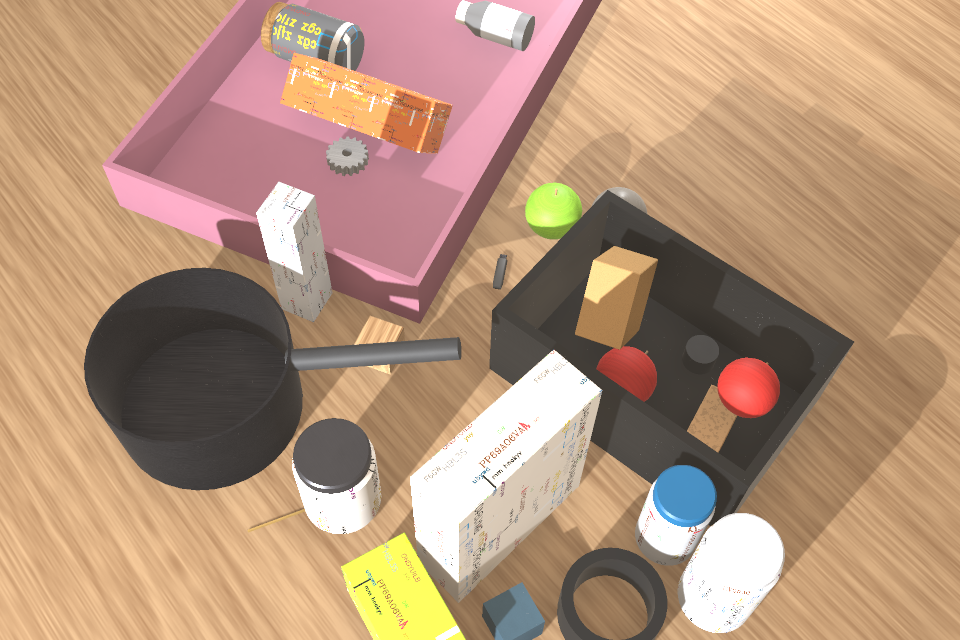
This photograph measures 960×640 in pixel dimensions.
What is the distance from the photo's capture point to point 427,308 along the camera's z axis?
119.9 cm

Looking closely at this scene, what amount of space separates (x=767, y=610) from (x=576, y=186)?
54.7 cm

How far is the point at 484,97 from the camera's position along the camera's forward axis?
1.373 m

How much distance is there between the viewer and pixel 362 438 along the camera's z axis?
990 mm

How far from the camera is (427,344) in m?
1.016

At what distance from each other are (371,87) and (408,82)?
0.139 meters

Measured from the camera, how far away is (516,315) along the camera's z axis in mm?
1059

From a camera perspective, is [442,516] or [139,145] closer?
[442,516]

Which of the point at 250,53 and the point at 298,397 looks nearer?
the point at 298,397

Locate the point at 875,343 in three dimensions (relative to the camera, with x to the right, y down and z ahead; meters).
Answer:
(0.444, 0.026, 1.189)

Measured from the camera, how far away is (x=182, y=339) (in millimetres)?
1172

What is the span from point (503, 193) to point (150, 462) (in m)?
0.525

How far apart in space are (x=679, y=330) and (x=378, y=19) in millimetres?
612

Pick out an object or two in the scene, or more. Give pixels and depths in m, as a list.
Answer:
- box [503, 474]: 0.870 m

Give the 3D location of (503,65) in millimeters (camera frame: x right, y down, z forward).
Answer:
(31, -337, 1404)

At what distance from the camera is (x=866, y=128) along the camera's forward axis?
53.54 inches

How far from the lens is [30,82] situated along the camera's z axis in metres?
1.377

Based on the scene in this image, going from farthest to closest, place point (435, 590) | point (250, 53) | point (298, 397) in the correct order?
point (250, 53)
point (298, 397)
point (435, 590)
